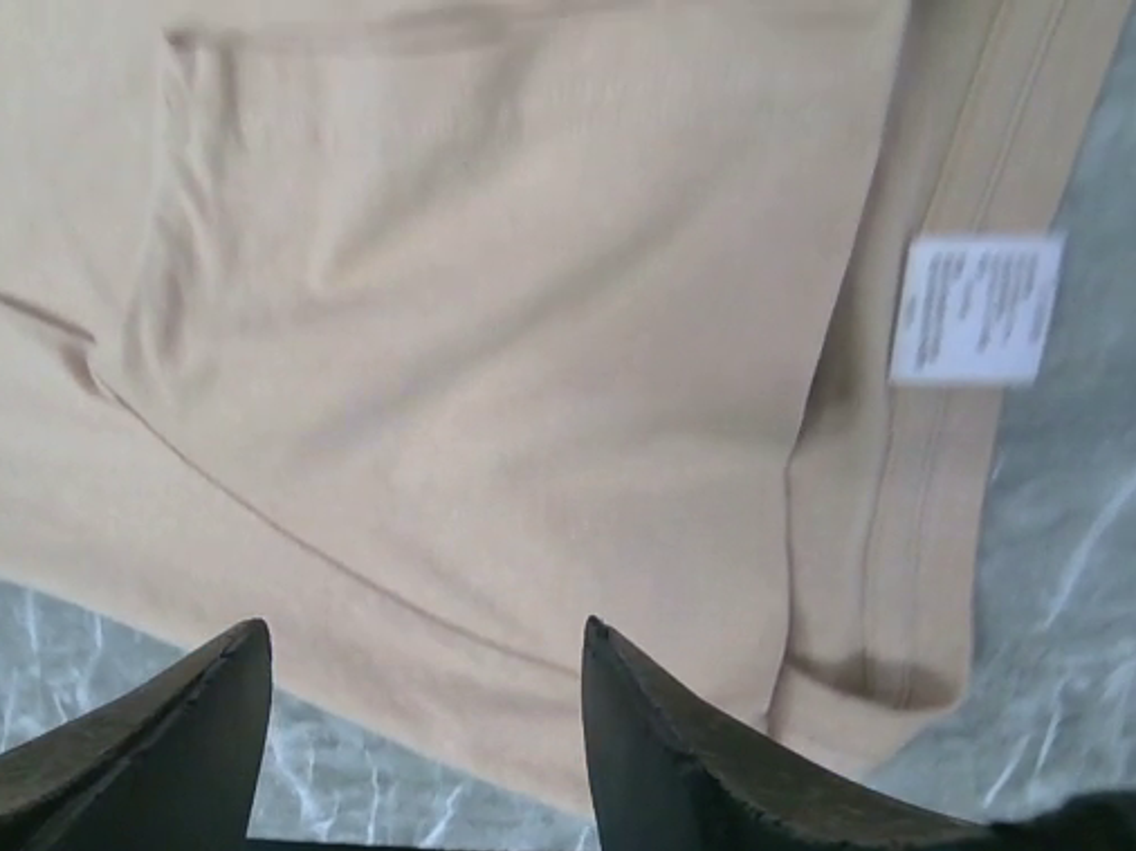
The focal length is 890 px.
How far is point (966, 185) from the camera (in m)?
0.187
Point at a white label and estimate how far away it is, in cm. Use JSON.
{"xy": [977, 304], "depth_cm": 19.5}
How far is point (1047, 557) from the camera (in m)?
0.211
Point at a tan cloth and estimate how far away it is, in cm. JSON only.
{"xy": [398, 331], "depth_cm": 23.7}
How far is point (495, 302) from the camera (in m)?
0.226
